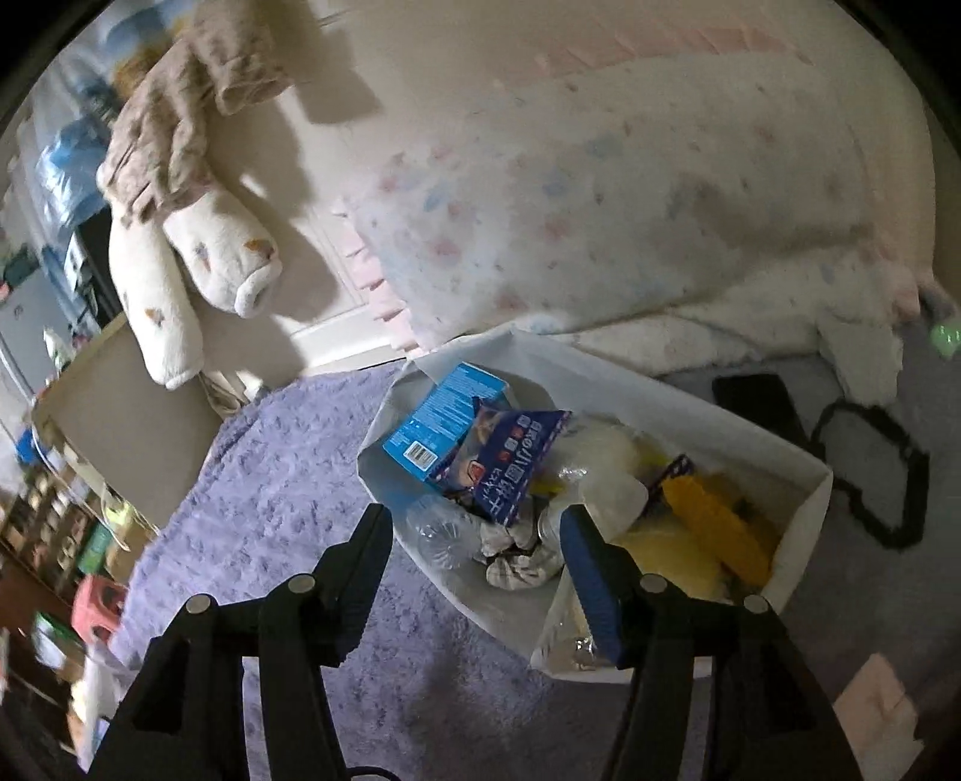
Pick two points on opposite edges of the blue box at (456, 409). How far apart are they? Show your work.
True span ≈ 9.7 cm
Edges: (399, 464), (493, 374)
Apparent span = √((493 − 399)² + (464 − 374)²) = 130 px
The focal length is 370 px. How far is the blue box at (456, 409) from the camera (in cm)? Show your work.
Depth = focal length × true span / apparent span = 370 × 9.7 / 130 = 27.6 cm
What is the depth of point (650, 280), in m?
0.276
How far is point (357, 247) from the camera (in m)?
0.384
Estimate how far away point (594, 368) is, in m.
0.222
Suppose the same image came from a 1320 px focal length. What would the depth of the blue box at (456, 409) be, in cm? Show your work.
Depth = focal length × true span / apparent span = 1320 × 9.7 / 130 = 98.5 cm
